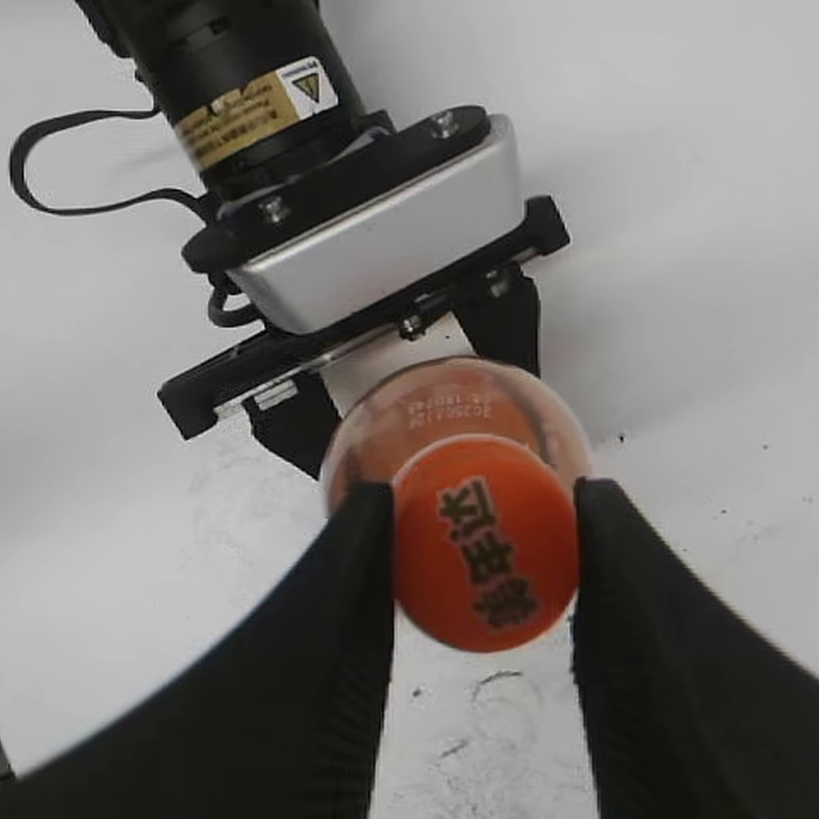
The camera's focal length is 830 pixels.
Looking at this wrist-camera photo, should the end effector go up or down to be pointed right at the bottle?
Up.

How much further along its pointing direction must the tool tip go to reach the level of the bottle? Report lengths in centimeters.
Approx. 0.9 centimetres.

